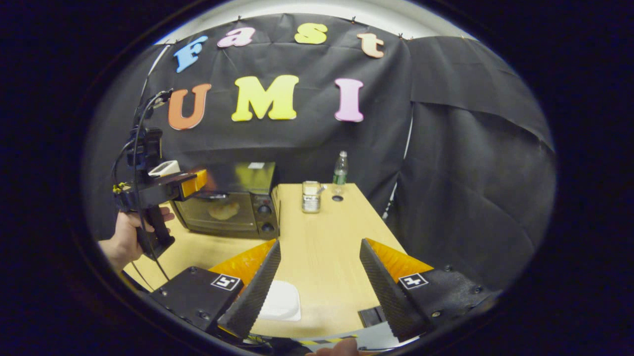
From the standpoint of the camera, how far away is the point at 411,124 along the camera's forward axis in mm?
864

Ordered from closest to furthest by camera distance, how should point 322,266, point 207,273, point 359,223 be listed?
point 207,273 → point 322,266 → point 359,223

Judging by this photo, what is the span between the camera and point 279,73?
0.66 metres

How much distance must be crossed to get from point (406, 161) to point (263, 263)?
1.08m

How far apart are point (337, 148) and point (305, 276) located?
0.73 metres

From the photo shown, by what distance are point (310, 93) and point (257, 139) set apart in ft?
1.31

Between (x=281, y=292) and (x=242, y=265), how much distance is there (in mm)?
298

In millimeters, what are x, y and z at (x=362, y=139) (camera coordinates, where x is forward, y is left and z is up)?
(881, -268, 254)

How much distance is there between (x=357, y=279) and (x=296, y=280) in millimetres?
157

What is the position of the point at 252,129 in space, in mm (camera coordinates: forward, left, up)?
(754, 340, 289)

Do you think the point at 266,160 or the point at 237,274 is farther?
the point at 266,160

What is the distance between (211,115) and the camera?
0.66 metres

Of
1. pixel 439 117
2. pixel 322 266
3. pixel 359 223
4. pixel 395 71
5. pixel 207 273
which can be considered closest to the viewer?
pixel 207 273

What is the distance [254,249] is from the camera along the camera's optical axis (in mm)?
115

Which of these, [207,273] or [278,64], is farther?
[278,64]

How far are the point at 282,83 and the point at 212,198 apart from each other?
71.7cm

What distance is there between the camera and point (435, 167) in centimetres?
70.0

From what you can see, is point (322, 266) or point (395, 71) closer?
point (322, 266)

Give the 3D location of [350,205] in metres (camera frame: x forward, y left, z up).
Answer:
(0.653, -0.142, -0.133)

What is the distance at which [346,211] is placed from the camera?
611 mm

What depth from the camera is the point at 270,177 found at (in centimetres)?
45.7

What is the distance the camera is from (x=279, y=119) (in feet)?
2.50

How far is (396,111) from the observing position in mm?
842
